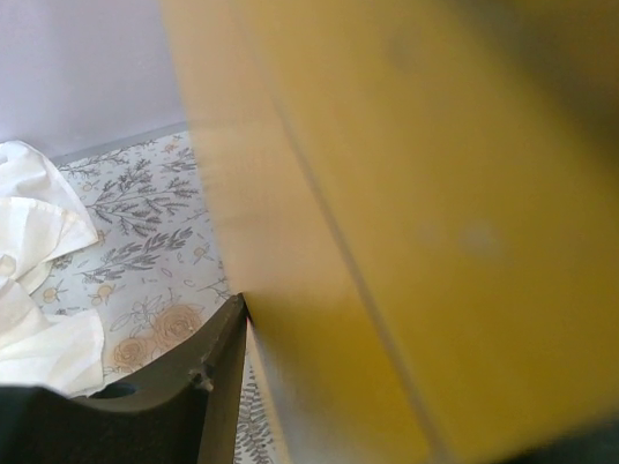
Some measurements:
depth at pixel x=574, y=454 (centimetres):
3
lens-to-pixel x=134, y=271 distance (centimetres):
40
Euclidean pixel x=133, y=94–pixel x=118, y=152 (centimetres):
6
